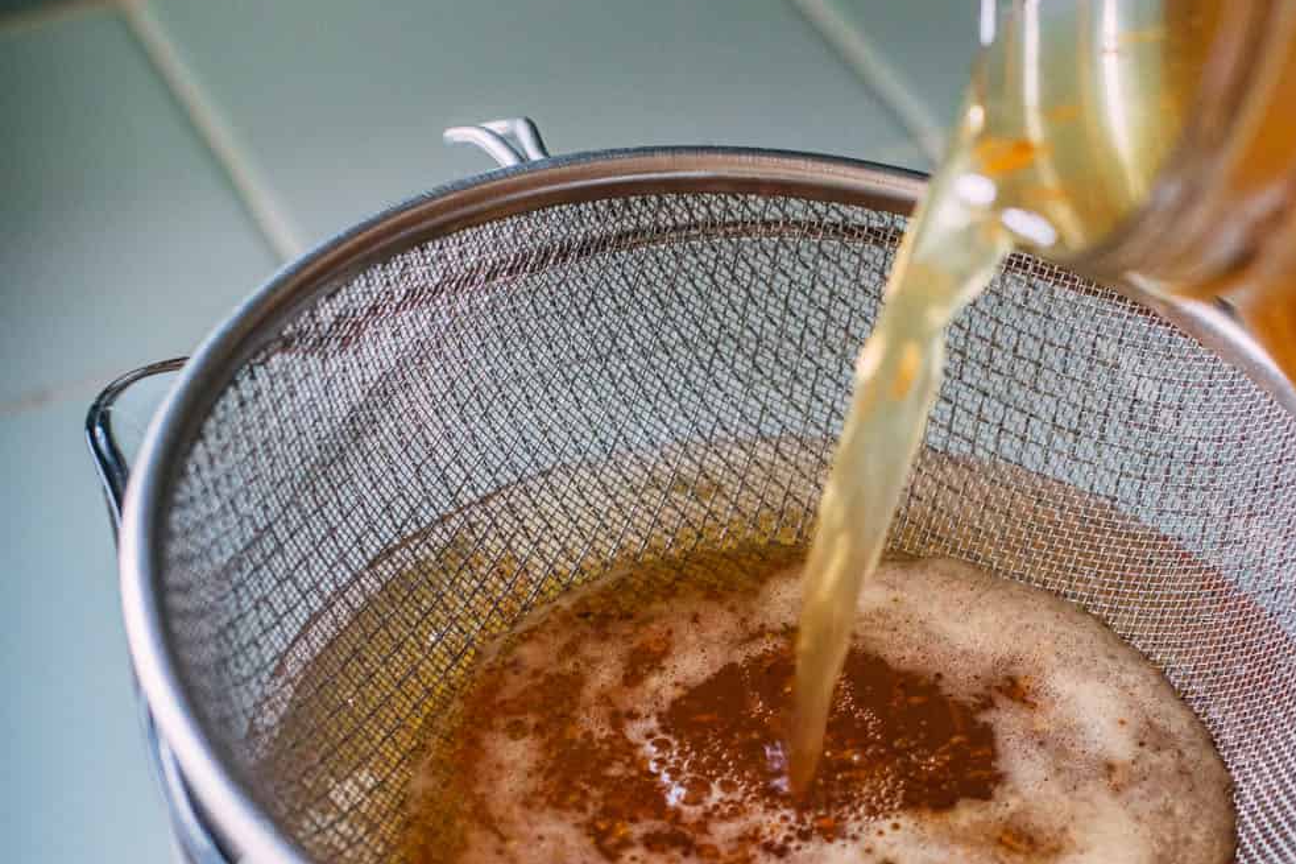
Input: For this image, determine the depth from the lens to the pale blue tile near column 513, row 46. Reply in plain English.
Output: The camera is separated from the pale blue tile near column 513, row 46 by 80.4 centimetres.
